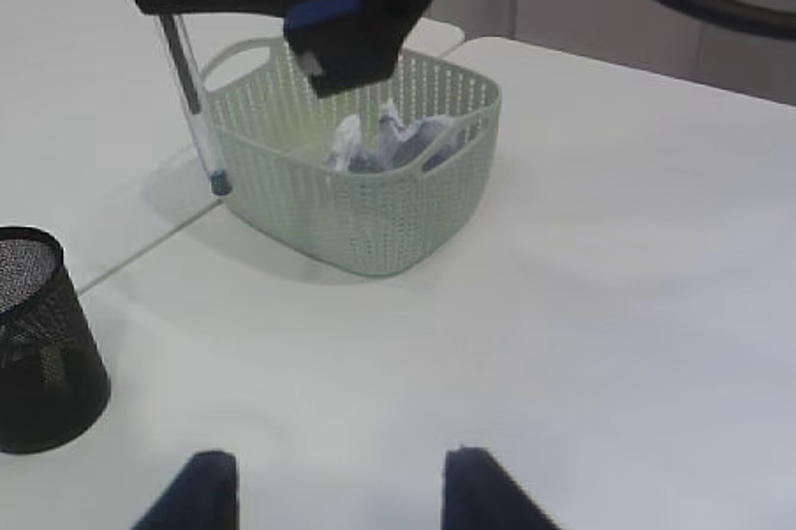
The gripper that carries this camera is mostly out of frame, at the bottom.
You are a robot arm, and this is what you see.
[request] Sideways, where's the pale green plastic basket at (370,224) compared to the fingertips? Use inches.
[reply] right: 1 in
[request] What's the range from the camera to the pale green plastic basket? Use inches.
[reply] 22 in
